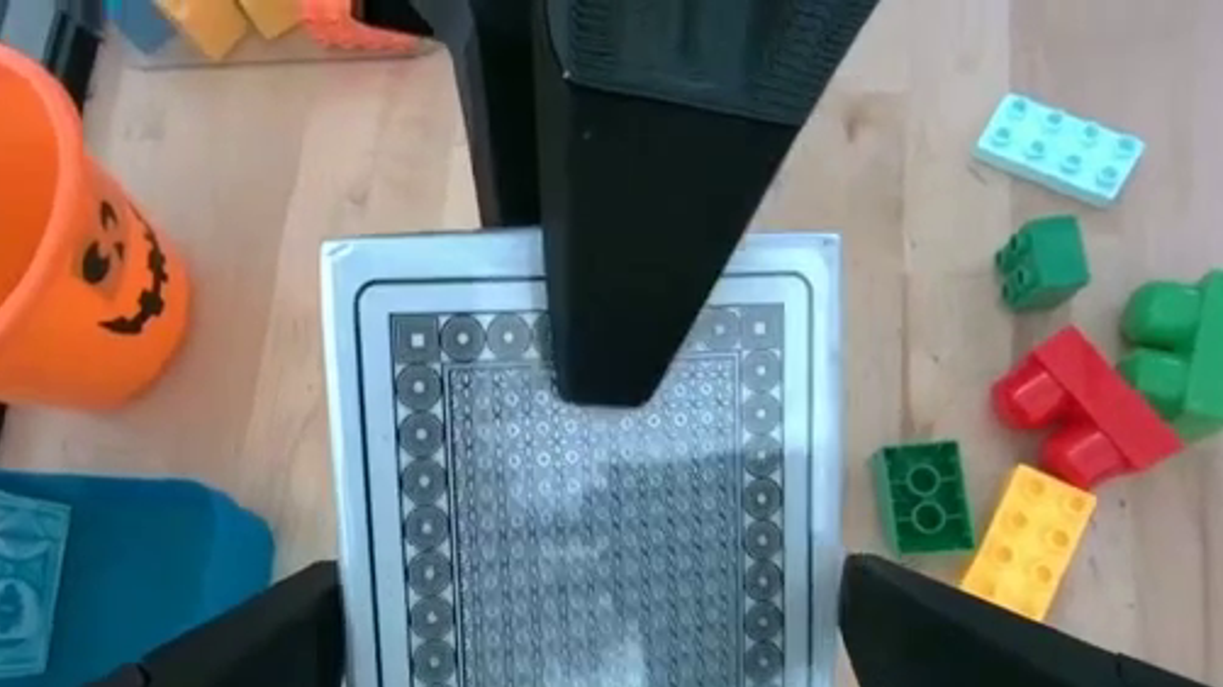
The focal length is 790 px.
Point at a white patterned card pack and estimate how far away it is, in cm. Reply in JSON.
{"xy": [585, 585], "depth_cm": 10.1}
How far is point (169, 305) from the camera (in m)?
0.41
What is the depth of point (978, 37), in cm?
39.2
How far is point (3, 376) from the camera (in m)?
0.34
